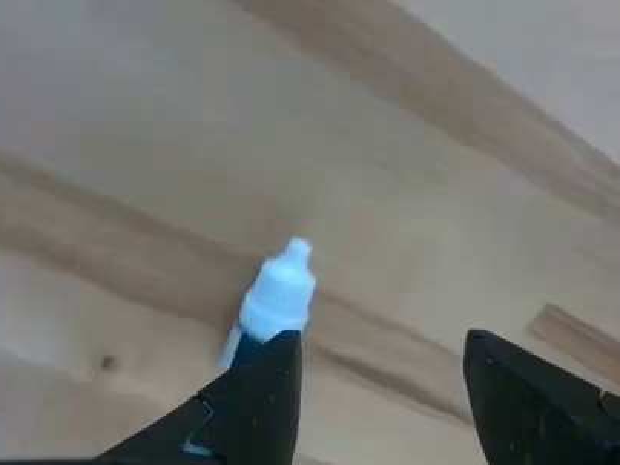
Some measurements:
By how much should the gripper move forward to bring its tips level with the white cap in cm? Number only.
2.3
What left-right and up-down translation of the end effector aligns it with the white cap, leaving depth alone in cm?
2.8 to the left and 0.5 up
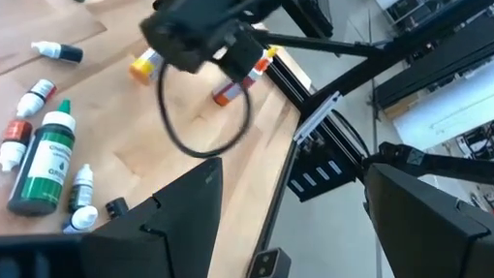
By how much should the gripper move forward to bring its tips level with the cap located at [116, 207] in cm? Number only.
17.1
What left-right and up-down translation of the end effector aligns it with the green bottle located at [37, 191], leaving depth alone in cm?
20.4 to the left and 8.9 down
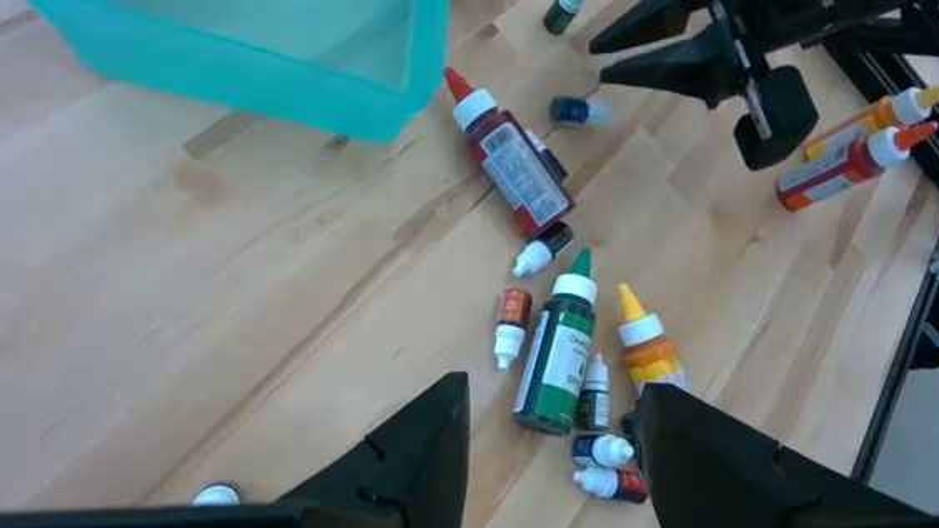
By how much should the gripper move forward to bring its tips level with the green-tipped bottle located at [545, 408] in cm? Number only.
16.8
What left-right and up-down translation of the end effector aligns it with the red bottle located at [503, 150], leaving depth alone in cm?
1.5 to the left and 3.1 up
